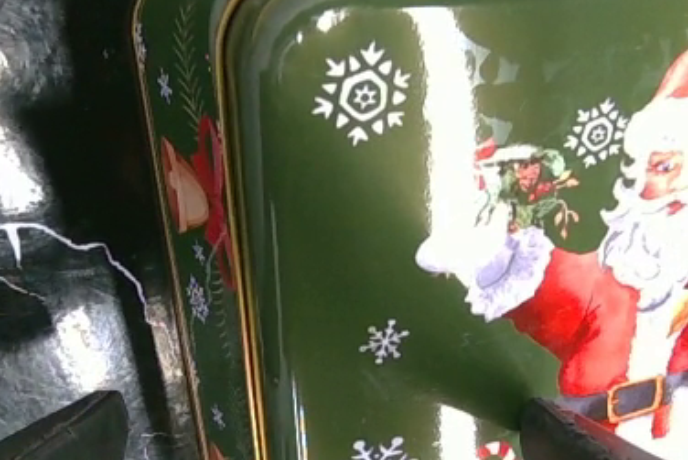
[request] The lid, relative to the gripper: left side or right side? Tell me briefly.
[reply] From what I can see, right.
[request] Would the lid remain out ahead of the end effector after it moves 11 millimetres forward? (yes/no)
[reply] yes
